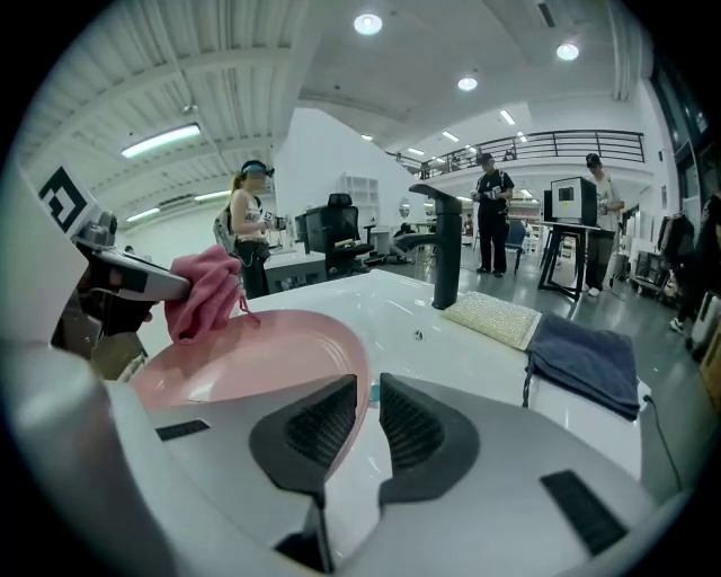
### Looking at this photo, what's the depth of point (385, 240)?
[A] 7.09 m
[B] 3.75 m
[C] 13.40 m
[D] 1.98 m
B

### Which of these two is further from the camera: point (371, 221), point (343, 169)?
[A] point (371, 221)
[B] point (343, 169)
A

### Length of the straight line joining point (343, 169) and point (320, 231)?
[A] 0.95 m
[B] 2.05 m
[C] 4.44 m
[D] 9.62 m
B

### Which is nearer to us in this shot, point (256, 328) or point (296, 198)?
[A] point (256, 328)
[B] point (296, 198)
A

### How much further from the lens than point (330, 300) is point (320, 231)?
[A] 7.02 m
[B] 3.54 m
[C] 13.92 m
[D] 1.78 m
D

### Using depth, how far is point (296, 198) from point (385, 240)?
[A] 4.43 m
[B] 20.92 m
[C] 9.63 m
[D] 2.04 m
D

### How far do you reckon point (256, 328) is from point (371, 221)?
[A] 2.59 m
[B] 4.02 m
B

